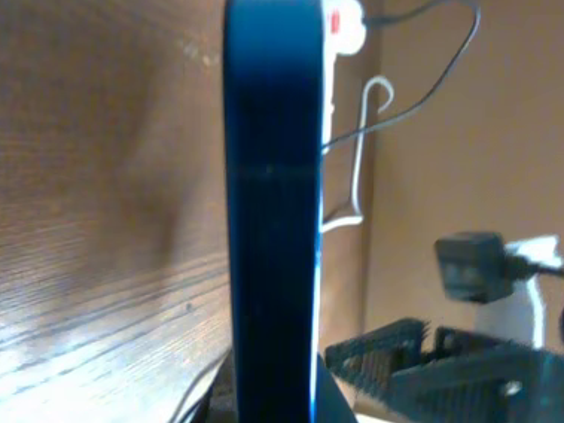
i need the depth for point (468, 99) 85.1 cm
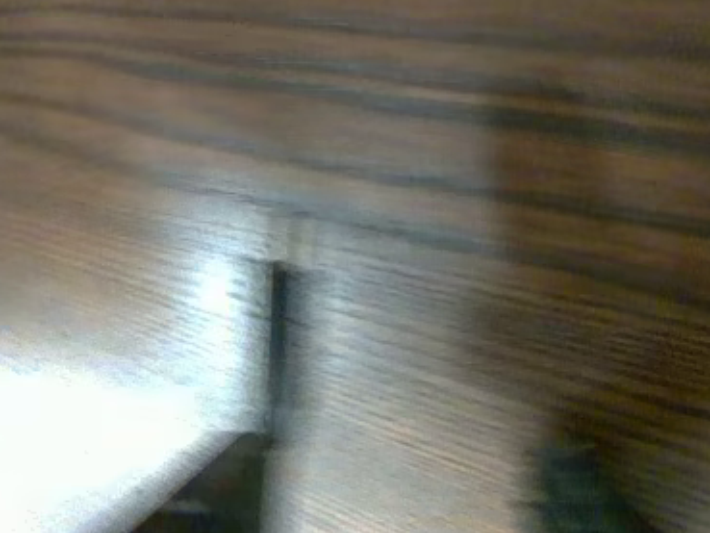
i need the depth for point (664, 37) 6.8 cm
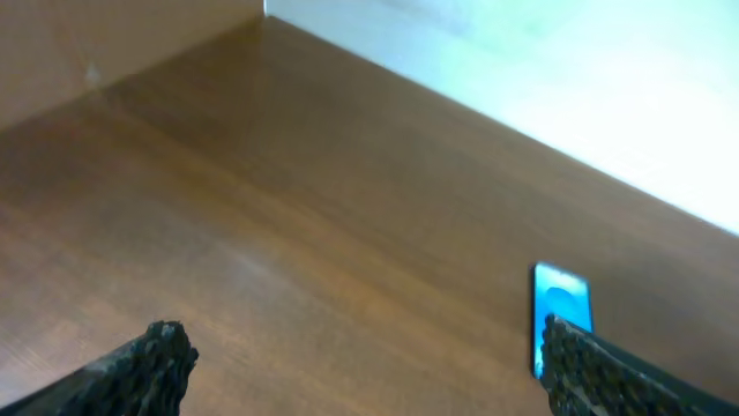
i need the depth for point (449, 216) 52.7 cm
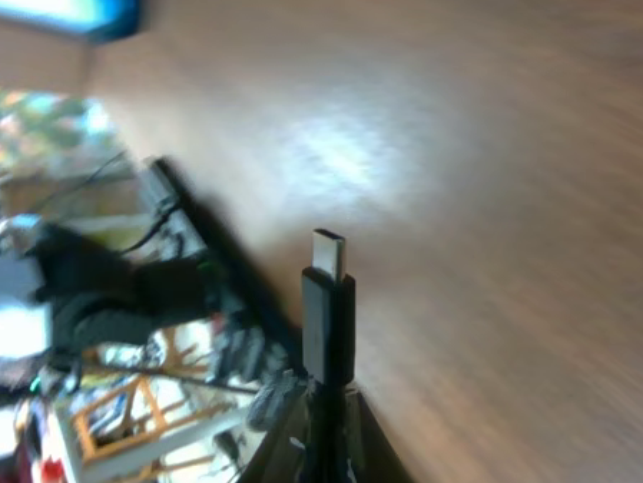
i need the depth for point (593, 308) 20.4 cm
